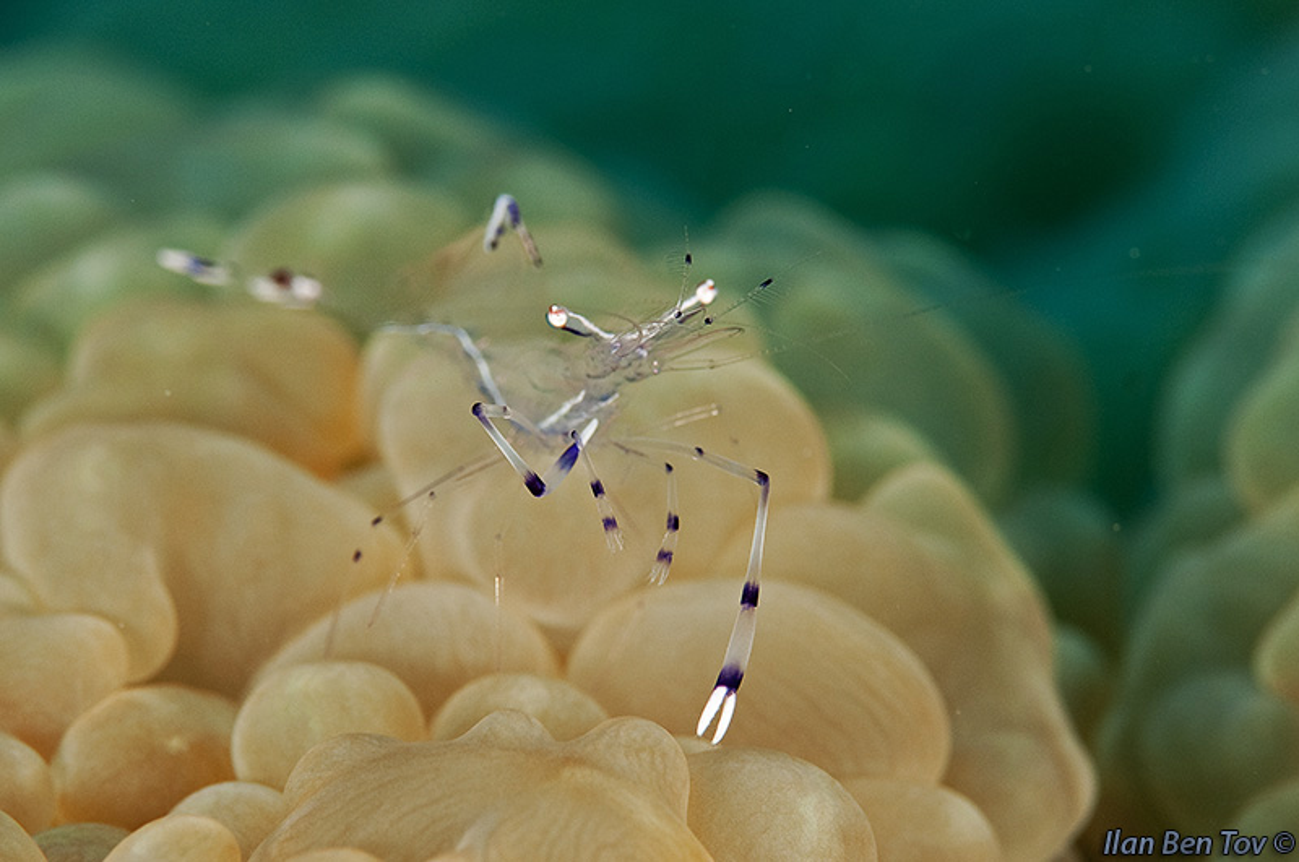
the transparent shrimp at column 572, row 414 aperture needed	17 mm
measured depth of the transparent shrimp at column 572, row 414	54 mm
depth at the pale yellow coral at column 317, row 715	44 mm
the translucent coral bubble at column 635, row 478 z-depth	55 mm
